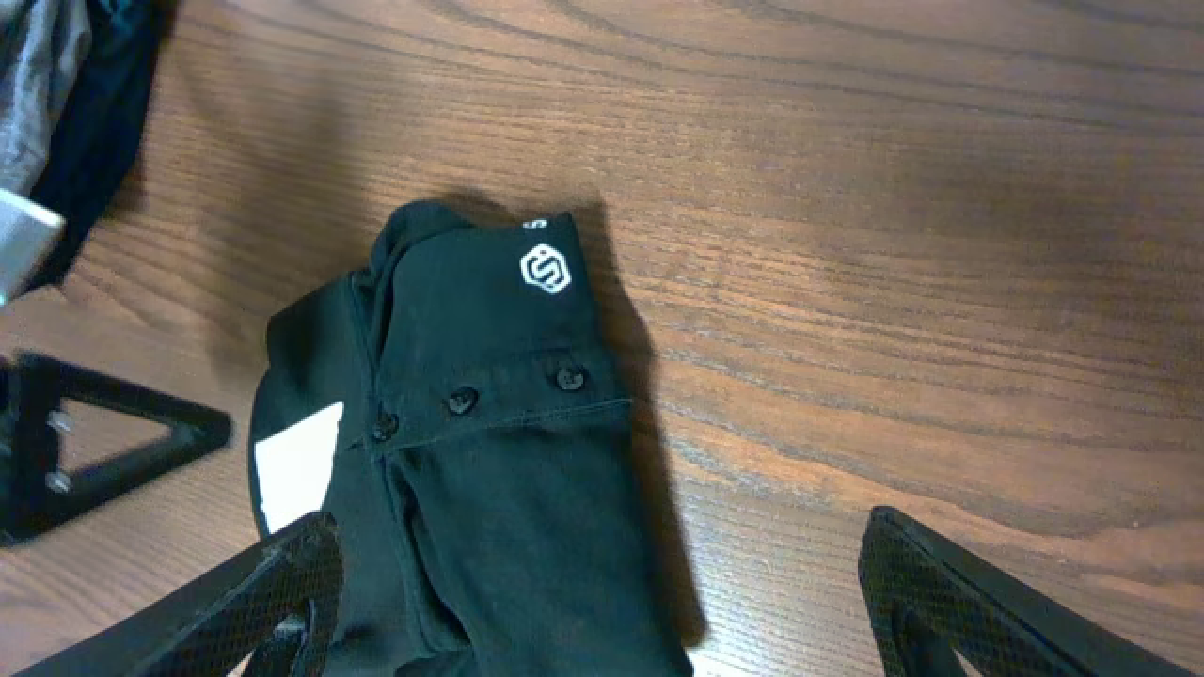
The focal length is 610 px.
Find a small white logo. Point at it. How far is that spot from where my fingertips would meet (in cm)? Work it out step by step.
Where the fingertips would meet: pixel (595, 560), depth ≈ 9.5 cm
Small white logo: pixel (548, 269), depth ≈ 27.5 cm
Forward = object depth − fingertip depth = 27.5 − 9.5 = 18.0 cm
Right of the fingertips ≈ -2.1 cm
Down from the fingertips ≈ -6.5 cm
Total distance = √(forward² + right² + down²) = √(18.0² + (-2.1)² + (-6.5)²) = 19.3 cm
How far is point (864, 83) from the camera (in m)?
0.292
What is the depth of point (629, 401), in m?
0.272
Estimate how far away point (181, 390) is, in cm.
37.4
